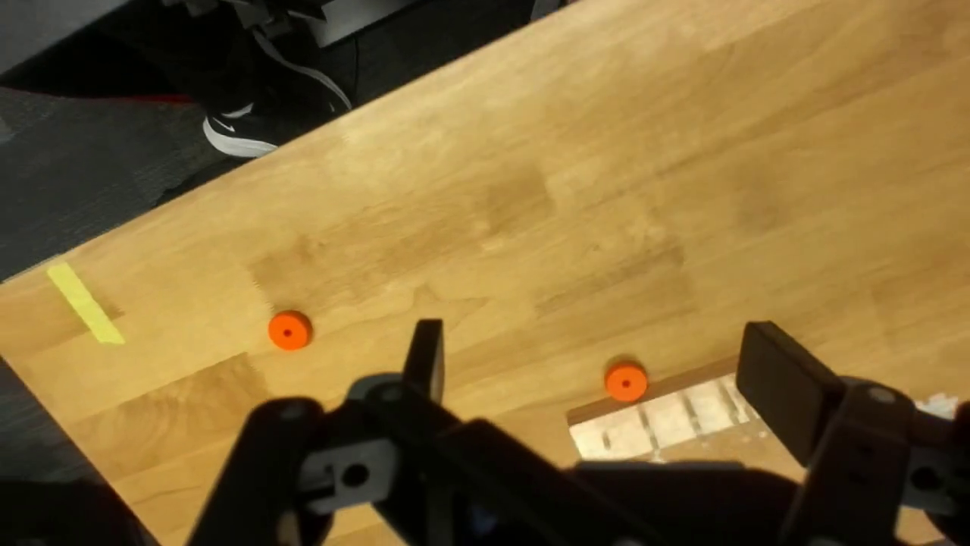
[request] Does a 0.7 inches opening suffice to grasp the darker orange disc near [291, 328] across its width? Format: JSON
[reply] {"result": false}
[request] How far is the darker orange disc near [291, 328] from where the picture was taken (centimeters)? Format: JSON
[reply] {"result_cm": 49.8}
